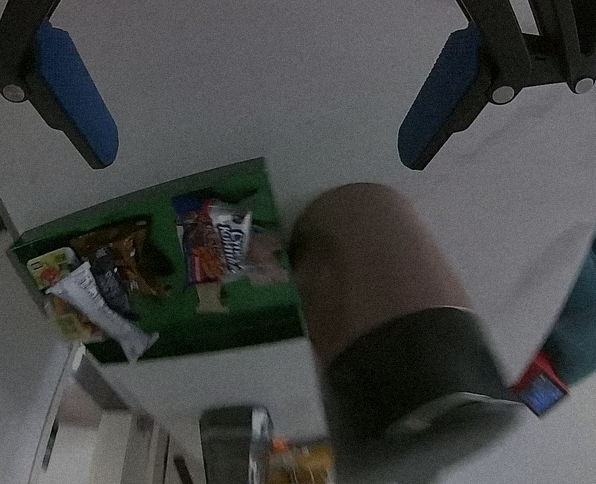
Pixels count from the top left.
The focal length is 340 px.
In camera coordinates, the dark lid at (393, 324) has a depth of 183 millimetres.
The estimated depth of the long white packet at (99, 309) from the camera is 278 millimetres.
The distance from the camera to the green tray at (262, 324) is 404 millimetres.
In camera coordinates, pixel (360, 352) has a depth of 183 millimetres.
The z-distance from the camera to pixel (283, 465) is 711 millimetres.
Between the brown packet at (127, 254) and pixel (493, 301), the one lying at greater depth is pixel (493, 301).
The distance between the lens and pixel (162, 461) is 1872 millimetres.
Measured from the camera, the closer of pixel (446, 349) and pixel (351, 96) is pixel (446, 349).
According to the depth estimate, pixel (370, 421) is 151 millimetres from the camera.
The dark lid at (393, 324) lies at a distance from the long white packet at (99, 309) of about 265 millimetres.
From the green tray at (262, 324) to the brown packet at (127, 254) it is 188 millimetres.
